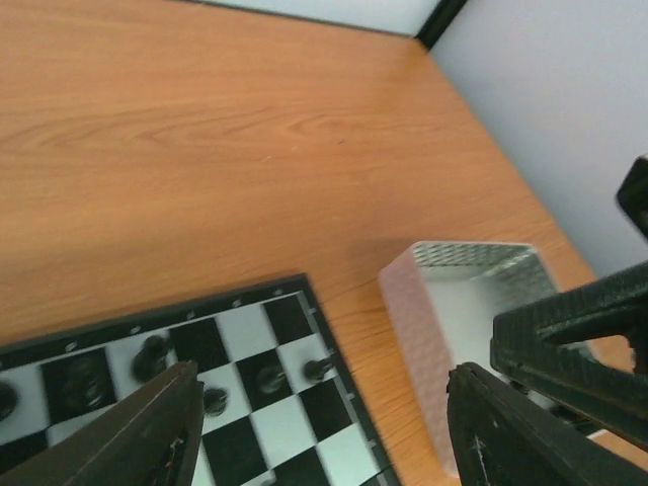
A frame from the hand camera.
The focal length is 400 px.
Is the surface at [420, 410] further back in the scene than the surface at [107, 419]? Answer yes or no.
Yes.
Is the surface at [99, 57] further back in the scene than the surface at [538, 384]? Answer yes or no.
Yes.
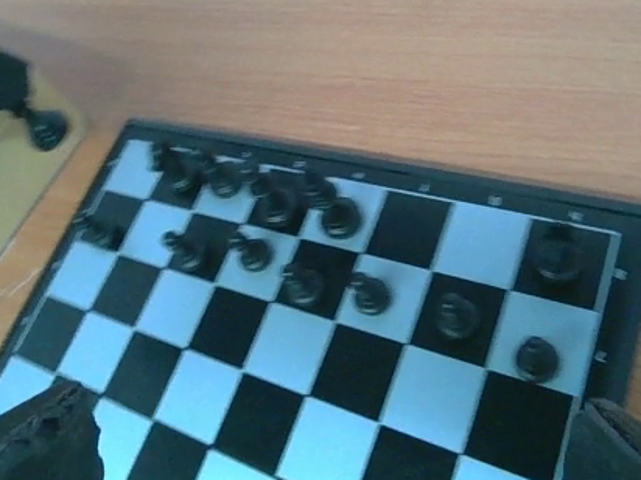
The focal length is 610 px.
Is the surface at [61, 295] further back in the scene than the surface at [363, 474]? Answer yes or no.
Yes.
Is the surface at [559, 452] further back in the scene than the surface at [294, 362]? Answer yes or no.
No.
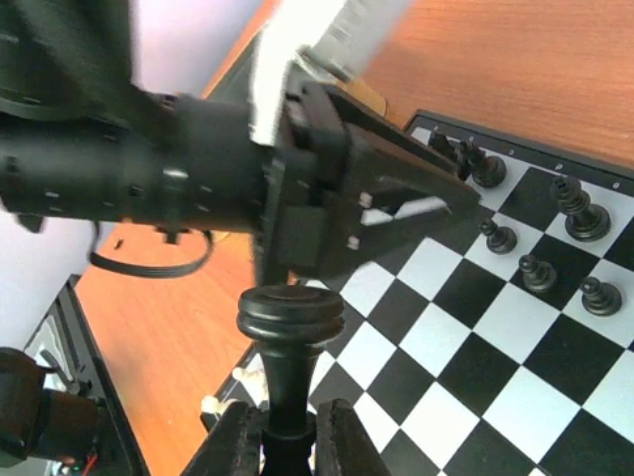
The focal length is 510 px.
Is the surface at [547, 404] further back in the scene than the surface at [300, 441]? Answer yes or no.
Yes.
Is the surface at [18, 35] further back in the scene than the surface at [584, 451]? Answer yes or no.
No.
